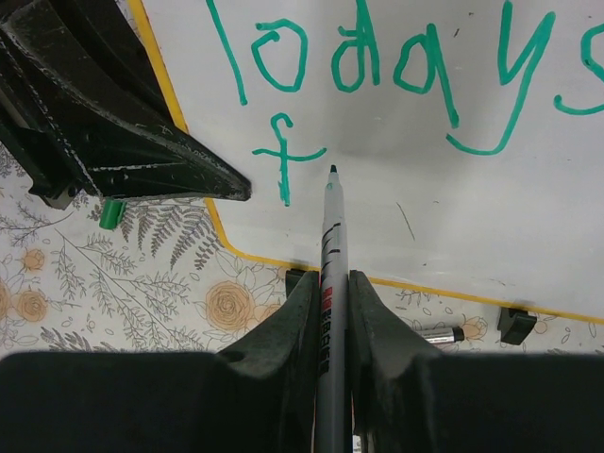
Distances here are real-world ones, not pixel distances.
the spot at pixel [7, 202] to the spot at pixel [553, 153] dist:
40.4 cm
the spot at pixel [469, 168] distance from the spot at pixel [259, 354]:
13.9 cm
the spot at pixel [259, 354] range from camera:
7.8 cm
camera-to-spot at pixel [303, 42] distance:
15.2 cm
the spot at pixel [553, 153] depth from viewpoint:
16.0 cm
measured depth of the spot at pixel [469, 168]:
17.7 cm
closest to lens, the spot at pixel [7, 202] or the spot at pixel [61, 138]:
the spot at pixel [61, 138]
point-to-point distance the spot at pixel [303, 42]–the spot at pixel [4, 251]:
34.2 cm
